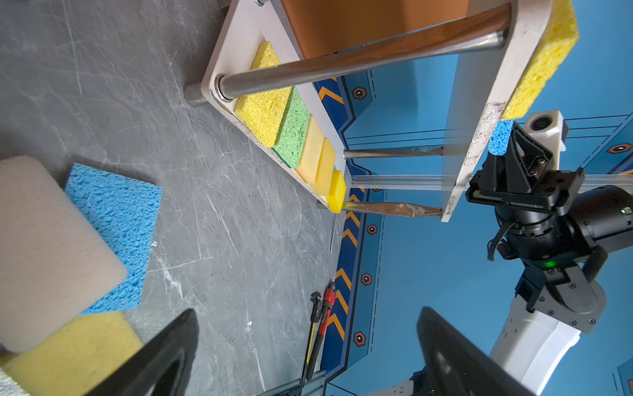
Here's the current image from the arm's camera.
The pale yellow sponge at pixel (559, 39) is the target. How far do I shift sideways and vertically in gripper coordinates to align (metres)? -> right 0.157 metres; up 0.106 metres
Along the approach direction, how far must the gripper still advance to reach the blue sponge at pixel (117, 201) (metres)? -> about 0.134 metres
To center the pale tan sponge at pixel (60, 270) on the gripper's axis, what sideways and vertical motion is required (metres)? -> left 0.182 metres; down 0.033 metres
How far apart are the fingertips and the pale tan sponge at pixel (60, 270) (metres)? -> about 0.195 metres
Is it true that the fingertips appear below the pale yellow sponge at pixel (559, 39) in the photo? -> yep
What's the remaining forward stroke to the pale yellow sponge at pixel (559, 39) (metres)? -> about 0.099 metres
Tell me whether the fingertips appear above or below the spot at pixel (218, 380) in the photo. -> above
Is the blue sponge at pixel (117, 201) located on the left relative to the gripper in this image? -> yep
